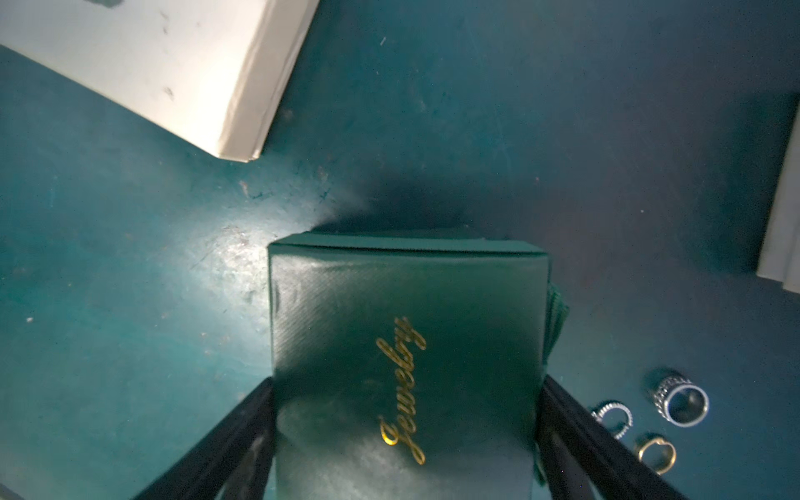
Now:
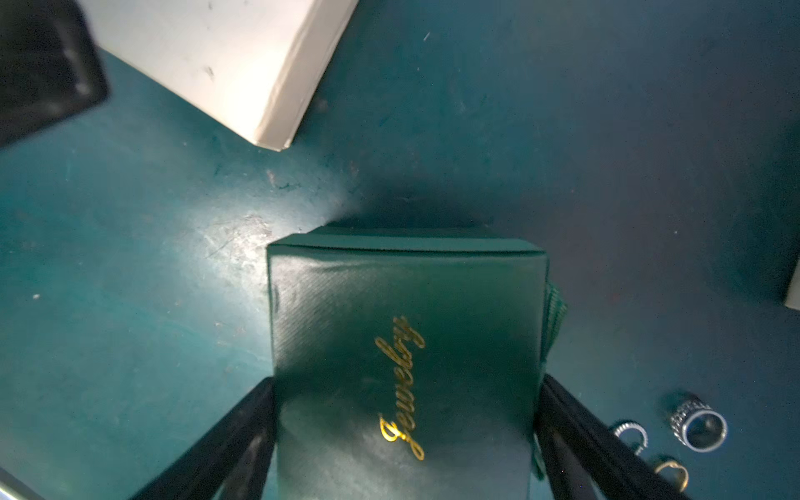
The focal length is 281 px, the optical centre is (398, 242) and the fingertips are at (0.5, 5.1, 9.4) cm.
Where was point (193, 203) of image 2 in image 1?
[172, 219]
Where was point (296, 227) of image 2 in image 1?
[271, 234]
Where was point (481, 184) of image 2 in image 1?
[448, 179]
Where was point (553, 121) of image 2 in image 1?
[512, 113]
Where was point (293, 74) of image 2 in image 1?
[250, 88]
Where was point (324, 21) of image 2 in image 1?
[276, 34]
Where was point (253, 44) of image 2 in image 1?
[209, 62]
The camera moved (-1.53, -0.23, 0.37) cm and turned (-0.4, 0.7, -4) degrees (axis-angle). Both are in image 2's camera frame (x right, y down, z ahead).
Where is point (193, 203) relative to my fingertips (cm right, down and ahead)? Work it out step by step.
Match in image 1: (172, 219)
Lens distortion: small
Corrected for the turn = (172, 219) rotated by (0.4, -0.7, 4) degrees = (168, 201)
Parallax in x = 168 - 193 = -25 px
Pixels from centre = 168 - 398 = -230 px
Depth = (focal length · move right - pixels from centre · move ahead) / parallax = (281 · (-1.53) - (-230) · 0.37) / (-25) = (-429.93 - (-85.1)) / (-25) = -344.83 / (-25) = 13.8 cm
Right of the camera = (x - centre x) · depth / focal length = (193 - 398) · 13.8 / 281 = -10.1 cm
Down from the camera = (y - centre y) · depth / focal length = (203 - 242) · 13.8 / 281 = -1.9 cm
From the fingertips = (right, down, depth) - fingertips = (-10.1, -1.9, 13.8) - (0.5, 5.1, 9.4) = (-10.6, -7.0, 4.4) cm
Would closing now pinch that exact spot? no
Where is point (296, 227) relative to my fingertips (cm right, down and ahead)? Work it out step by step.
Match in image 1: (271, 234)
Lens distortion: small
Corrected for the turn = (271, 234) rotated by (0.4, -0.7, 4) degrees = (268, 223)
Parallax in x = 268 - 296 = -28 px
Pixels from centre = 268 - 398 = -130 px
Depth = (focal length · move right - pixels from centre · move ahead) / parallax = (281 · (-1.53) - (-130) · 0.37) / (-28) = (-429.93 - (-48.1)) / (-28) = -381.83 / (-28) = 13.6 cm
Right of the camera = (x - centre x) · depth / focal length = (296 - 398) · 13.6 / 281 = -4.9 cm
Down from the camera = (y - centre y) · depth / focal length = (227 - 242) · 13.6 / 281 = -0.7 cm
From the fingertips = (right, down, depth) - fingertips = (-4.9, -0.7, 13.6) - (0.5, 5.1, 9.4) = (-5.4, -5.8, 4.2) cm
Would closing now pinch that exact spot? no
